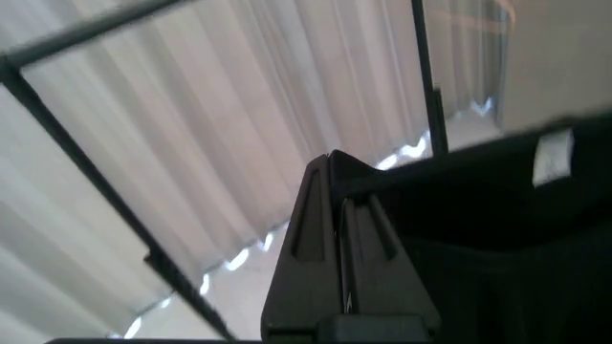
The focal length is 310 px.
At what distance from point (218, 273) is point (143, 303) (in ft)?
1.125

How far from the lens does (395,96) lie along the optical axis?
5.018ft

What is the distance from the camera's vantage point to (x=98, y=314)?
129.9 centimetres

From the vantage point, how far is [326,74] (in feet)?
4.244

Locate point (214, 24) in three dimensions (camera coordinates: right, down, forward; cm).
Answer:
(-29.3, -49.1, 101.5)

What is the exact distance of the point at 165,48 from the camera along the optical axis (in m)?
0.984

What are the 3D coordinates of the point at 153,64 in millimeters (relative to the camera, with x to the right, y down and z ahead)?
(-481, -352, 991)

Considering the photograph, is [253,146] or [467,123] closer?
[253,146]

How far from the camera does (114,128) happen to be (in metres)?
1.031

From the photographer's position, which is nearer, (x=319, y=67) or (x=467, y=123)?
(x=319, y=67)

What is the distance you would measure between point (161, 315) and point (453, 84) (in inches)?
70.85

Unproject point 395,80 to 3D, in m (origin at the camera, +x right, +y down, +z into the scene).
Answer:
(0.427, -0.443, 1.475)

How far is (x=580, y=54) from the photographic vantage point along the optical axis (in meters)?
1.298

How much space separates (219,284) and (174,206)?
1.501 feet

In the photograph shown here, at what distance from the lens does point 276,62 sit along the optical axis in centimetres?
117.8

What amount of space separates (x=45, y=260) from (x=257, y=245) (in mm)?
853

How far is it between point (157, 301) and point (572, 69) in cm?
210.7

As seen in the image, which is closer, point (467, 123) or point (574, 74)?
point (574, 74)

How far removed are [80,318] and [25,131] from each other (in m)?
0.802

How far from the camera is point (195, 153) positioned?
122.0 cm

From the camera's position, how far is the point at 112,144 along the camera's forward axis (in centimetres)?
105.4
